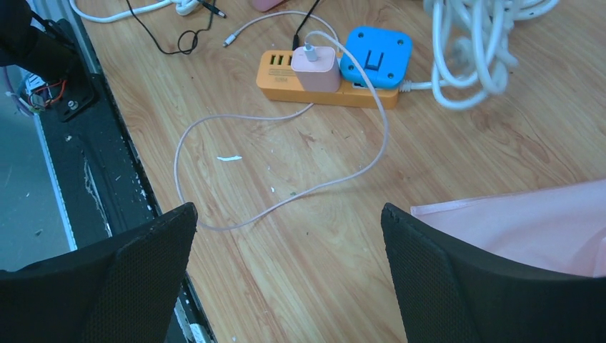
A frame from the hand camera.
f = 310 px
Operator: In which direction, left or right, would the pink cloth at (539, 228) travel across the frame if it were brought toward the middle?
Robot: Left
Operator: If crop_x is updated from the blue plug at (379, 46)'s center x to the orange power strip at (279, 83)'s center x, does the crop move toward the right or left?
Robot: Left
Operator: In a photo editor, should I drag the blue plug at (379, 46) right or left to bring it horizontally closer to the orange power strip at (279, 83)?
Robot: Left
